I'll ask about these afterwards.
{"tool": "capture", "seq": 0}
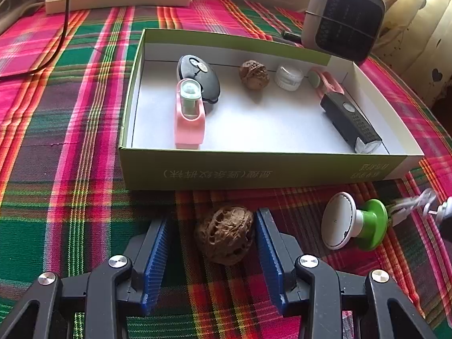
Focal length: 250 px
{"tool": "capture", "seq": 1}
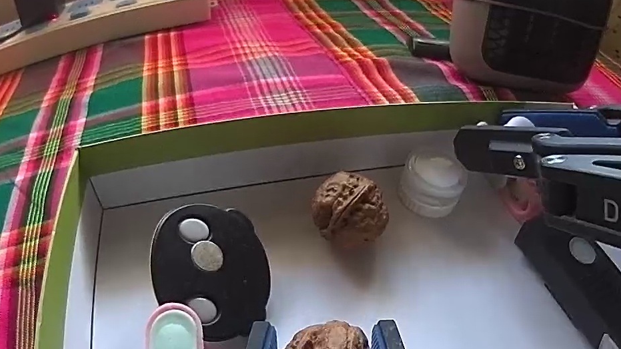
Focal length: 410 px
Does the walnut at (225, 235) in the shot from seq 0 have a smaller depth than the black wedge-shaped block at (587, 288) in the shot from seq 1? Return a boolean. True
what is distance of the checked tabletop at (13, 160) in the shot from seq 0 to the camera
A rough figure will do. 13 centimeters
